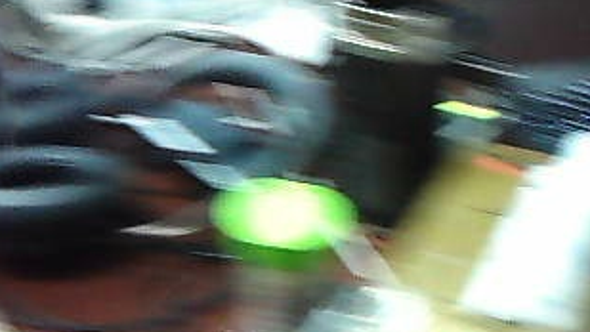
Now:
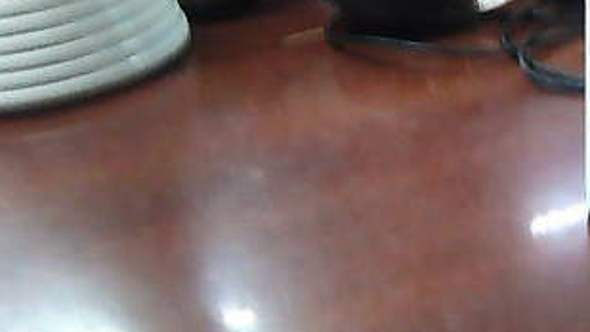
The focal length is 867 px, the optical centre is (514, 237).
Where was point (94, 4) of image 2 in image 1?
out of view
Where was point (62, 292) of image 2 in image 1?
out of view
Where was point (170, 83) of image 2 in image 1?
out of view
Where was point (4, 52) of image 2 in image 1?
out of view
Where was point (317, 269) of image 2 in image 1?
out of view
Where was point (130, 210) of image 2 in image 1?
out of view
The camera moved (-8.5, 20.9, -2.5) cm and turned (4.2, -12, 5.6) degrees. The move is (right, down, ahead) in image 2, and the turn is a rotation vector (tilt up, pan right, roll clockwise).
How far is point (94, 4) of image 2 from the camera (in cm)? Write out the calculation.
Match in image 1: out of view, so can't triangulate
Depth ≈ 51.6 cm
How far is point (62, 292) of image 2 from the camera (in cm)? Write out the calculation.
Match in image 1: out of view, so can't triangulate
Depth ≈ 37.4 cm
